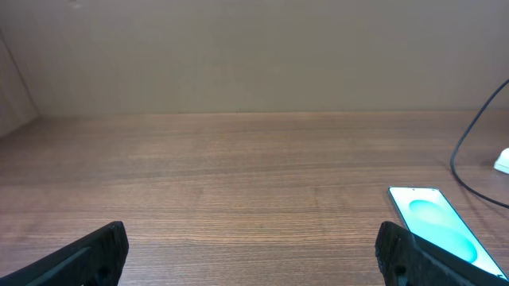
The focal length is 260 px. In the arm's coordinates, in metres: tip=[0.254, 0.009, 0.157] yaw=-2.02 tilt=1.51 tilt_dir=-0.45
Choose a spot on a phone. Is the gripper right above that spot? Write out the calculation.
Phone: at (432, 219)
Spot straight below the gripper: below the picture
Error right in the picture ≈ 0.215 m
Error up in the picture ≈ 0.159 m
Picture right, in the arm's axes = (cos(yaw), sin(yaw)) = (cos(-2.02), sin(-2.02)) = (-0.434, -0.901)
Picture up, in the arm's axes = (-sin(yaw), cos(yaw)) = (0.901, -0.434)
Move = error right × picture right + error up × picture up = 0.215 × (-0.434, -0.901) + 0.159 × (0.901, -0.434) = (0.050, -0.263) m
Target = tip + move = (0.254, 0.009) + (0.050, -0.263) = (0.304, -0.254) m
Distance to move = √(0.050² + (-0.263)²) = 0.268 m
Lined up (within 0.02 m)? 0.268 ≥ 0.02, so no
